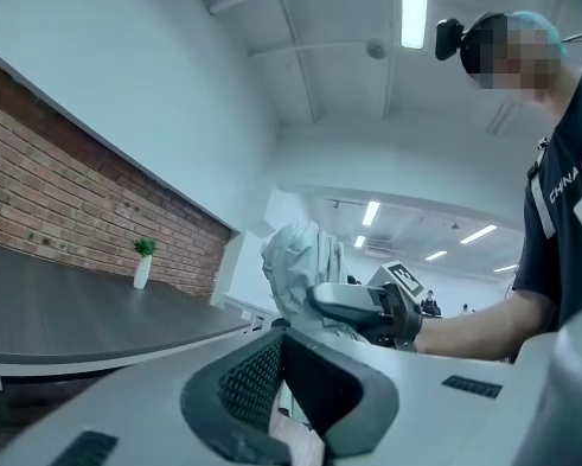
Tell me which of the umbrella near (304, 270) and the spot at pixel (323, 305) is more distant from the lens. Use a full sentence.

Looking at the umbrella near (304, 270) and the spot at pixel (323, 305), the one further back is the umbrella near (304, 270).

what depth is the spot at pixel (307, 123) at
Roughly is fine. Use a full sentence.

The range from the camera to the spot at pixel (307, 123) is 2453 millimeters.

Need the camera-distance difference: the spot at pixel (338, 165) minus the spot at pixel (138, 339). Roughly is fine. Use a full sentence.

The range offset of the spot at pixel (338, 165) beyond the spot at pixel (138, 339) is 1648 millimeters.

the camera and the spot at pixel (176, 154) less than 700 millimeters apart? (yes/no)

No.

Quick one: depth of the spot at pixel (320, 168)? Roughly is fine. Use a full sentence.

Measured from the camera, the spot at pixel (320, 168) is 2078 millimeters away.

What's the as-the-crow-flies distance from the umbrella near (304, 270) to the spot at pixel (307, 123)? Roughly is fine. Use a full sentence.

The Euclidean distance from the umbrella near (304, 270) to the spot at pixel (307, 123) measures 2832 millimeters.

